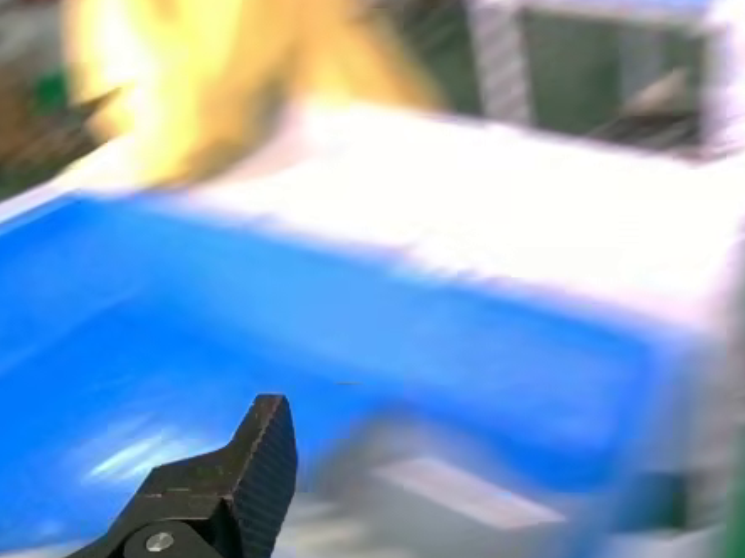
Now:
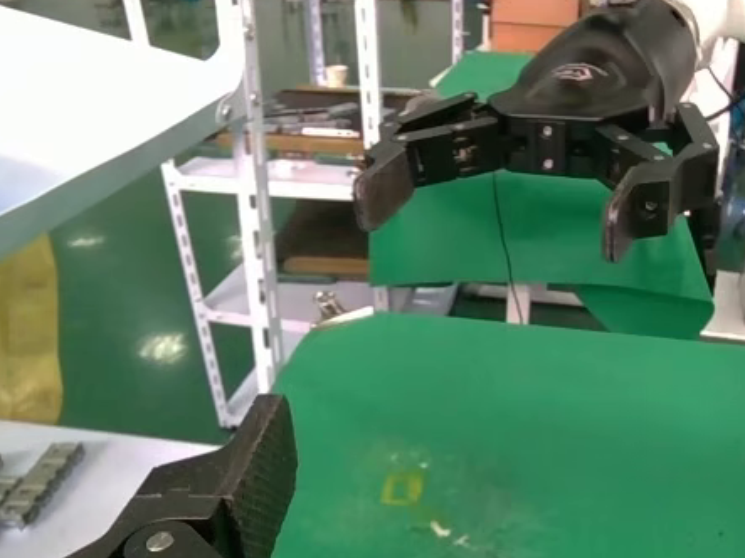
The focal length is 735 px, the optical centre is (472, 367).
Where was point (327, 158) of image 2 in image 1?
hidden
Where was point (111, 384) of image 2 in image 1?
hidden
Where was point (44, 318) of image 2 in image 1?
hidden
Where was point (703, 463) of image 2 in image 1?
out of view
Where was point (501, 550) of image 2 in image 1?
out of view
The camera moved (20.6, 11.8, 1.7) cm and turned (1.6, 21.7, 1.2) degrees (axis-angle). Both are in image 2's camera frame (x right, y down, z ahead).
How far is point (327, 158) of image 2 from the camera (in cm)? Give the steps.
Match in image 1: hidden, so can't triangulate
Estimated depth ≈ 166.5 cm
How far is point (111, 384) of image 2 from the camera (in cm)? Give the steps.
Match in image 1: hidden, so can't triangulate
Estimated depth ≈ 203.4 cm
